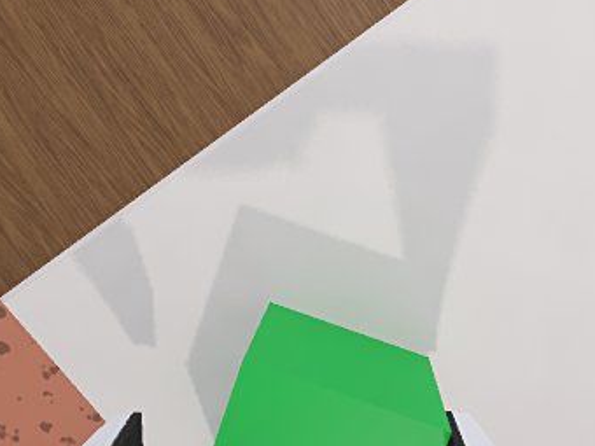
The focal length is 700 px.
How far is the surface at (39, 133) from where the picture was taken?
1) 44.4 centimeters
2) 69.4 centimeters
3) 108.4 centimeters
3
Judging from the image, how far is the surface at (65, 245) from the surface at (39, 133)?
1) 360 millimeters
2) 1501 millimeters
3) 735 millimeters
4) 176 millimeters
4
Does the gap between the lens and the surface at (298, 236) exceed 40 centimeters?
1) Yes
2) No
2
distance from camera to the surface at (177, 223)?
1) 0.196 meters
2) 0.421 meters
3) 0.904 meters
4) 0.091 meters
1
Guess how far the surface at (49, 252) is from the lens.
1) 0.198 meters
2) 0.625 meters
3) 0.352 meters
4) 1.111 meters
4
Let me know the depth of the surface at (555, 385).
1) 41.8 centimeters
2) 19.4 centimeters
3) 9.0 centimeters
2
